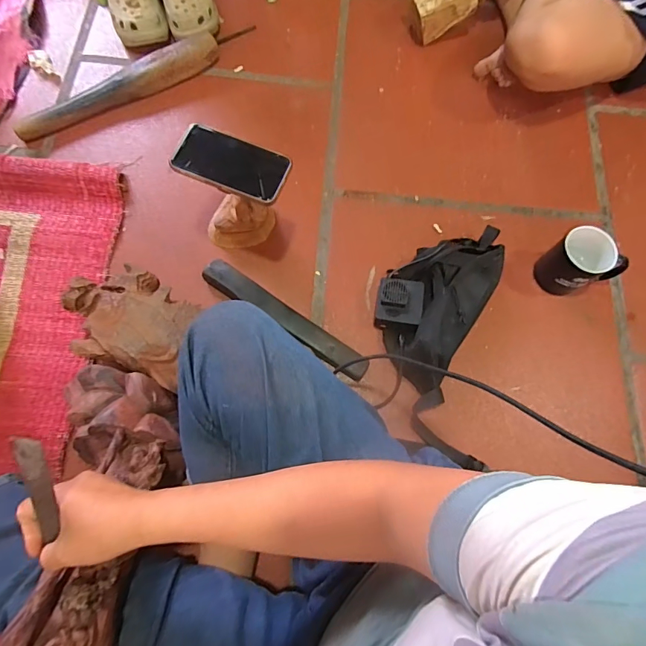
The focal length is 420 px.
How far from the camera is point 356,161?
2.554 feet

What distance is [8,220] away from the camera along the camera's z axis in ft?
2.297

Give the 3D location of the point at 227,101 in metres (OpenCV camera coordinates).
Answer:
(-0.184, -0.427, 0.803)

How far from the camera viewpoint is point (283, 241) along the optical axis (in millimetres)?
732

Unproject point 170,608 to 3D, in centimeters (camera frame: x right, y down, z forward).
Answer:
(-15.9, 29.8, 43.5)

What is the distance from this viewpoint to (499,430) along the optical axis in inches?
24.98

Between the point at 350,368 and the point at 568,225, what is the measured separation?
48.3 cm

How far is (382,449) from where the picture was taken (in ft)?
1.499

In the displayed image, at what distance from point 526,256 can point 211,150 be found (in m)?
0.546

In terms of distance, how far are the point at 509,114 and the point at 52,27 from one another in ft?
2.999

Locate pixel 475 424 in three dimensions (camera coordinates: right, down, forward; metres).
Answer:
(0.235, 0.156, 0.639)

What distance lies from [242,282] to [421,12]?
2.038ft

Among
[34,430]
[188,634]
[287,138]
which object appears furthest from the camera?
[287,138]

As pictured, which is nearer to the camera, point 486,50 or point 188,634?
point 188,634

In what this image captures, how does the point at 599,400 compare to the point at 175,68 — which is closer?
the point at 599,400

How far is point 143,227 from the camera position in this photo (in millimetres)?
722

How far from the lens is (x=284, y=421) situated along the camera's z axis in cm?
42.3

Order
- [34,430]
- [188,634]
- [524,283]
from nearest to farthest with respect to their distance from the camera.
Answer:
1. [188,634]
2. [34,430]
3. [524,283]

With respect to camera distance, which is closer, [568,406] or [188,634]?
[188,634]

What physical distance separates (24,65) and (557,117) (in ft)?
3.385

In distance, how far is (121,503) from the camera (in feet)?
1.111

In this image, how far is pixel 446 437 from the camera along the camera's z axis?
0.633 meters

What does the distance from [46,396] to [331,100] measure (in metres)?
0.722
